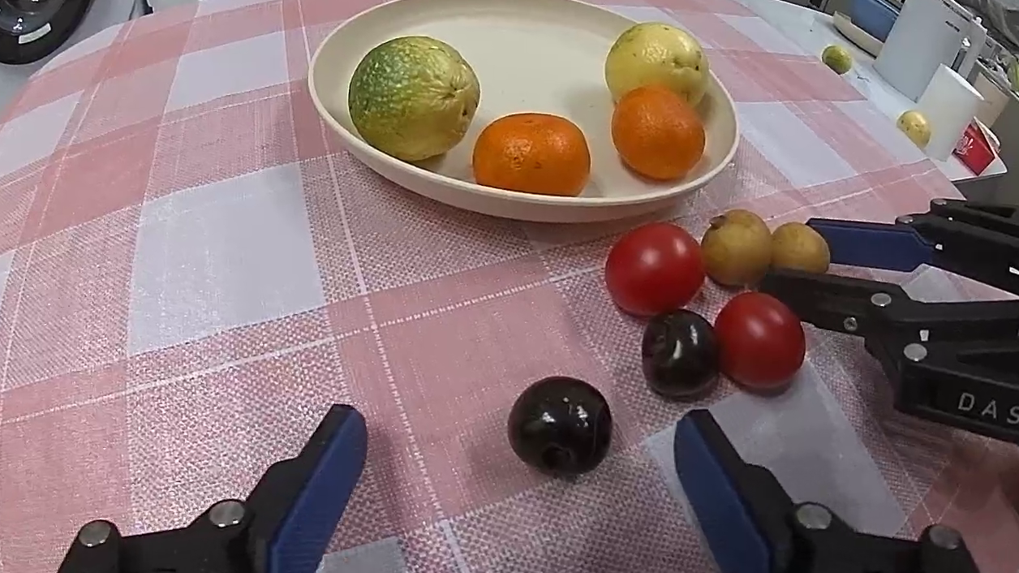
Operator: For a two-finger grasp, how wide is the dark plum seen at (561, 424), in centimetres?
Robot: Something like 2.5 centimetres.
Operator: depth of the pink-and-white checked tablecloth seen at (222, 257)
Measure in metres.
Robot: Roughly 0.151 metres from the viewpoint.
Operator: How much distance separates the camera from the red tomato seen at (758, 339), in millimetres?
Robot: 132 millimetres, roughly.
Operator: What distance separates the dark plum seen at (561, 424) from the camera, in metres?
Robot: The camera is 0.112 metres from the dark plum seen at (561, 424).
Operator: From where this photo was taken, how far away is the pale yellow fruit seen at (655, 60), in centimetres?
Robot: Close to 19.2 centimetres.
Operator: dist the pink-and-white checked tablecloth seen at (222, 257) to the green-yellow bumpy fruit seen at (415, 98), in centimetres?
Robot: Just about 8.6 centimetres.
